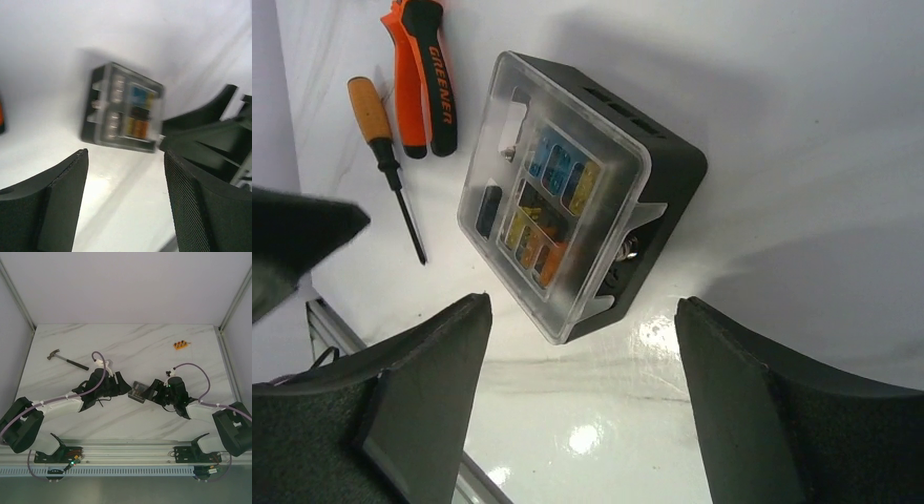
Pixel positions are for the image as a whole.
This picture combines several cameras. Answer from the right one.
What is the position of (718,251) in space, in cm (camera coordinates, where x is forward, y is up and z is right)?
(14.5, 0.1, 4.5)

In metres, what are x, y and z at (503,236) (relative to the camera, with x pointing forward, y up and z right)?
(0.169, 0.007, -0.036)

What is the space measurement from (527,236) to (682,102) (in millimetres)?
75

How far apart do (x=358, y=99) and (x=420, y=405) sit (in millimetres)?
321

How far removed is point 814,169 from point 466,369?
117mm

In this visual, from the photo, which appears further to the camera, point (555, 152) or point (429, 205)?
point (429, 205)

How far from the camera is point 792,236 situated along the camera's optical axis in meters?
0.13

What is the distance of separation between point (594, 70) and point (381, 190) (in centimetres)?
28.0

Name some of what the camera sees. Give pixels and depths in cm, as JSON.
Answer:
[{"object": "fuse box", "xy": [568, 200], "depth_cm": 13.6}]

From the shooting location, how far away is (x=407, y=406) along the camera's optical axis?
0.266ft

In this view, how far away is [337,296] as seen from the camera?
55.2 cm

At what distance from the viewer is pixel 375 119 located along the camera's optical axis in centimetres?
32.5

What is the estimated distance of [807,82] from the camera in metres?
0.12

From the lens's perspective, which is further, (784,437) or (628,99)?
(628,99)

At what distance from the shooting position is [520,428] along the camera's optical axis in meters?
0.26

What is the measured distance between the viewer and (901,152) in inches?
4.11

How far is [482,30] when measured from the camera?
0.23 m

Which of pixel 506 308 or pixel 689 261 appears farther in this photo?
pixel 506 308
